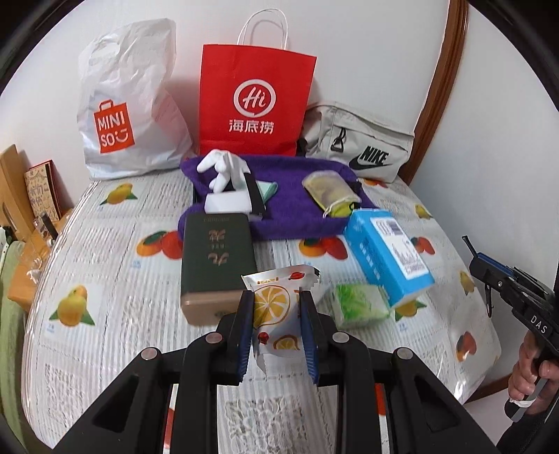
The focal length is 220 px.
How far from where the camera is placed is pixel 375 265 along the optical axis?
11.25 inches

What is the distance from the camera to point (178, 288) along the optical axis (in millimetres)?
245

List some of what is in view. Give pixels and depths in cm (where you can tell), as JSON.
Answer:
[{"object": "orange slice", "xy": [275, 307], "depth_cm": 11.2}, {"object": "red paper bag", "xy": [254, 104], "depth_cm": 37.4}, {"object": "fruit-print tablecloth", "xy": [104, 279], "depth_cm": 22.2}, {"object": "purple towel", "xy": [289, 217]}, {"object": "yellowish mesh pouch", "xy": [328, 188]}, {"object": "grey Nike bag", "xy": [356, 149], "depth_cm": 47.1}]

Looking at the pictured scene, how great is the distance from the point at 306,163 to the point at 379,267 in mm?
302

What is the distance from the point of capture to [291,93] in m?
0.367

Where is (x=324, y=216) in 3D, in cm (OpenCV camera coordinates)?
(8.3, -4.4, 35.7)

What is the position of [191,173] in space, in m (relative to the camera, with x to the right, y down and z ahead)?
(-0.149, -0.123, 0.346)

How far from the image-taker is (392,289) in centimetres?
25.3

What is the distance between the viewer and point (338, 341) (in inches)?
2.83

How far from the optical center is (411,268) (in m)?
0.261

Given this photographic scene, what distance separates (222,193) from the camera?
0.310 metres

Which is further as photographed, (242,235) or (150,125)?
(150,125)

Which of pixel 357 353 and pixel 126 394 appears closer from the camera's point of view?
pixel 126 394

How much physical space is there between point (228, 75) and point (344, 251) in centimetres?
39.7

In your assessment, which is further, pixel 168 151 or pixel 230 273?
pixel 168 151

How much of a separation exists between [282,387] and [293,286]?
14.7cm

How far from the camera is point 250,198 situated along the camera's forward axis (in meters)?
0.326

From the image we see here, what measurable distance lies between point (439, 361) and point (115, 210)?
0.599 m
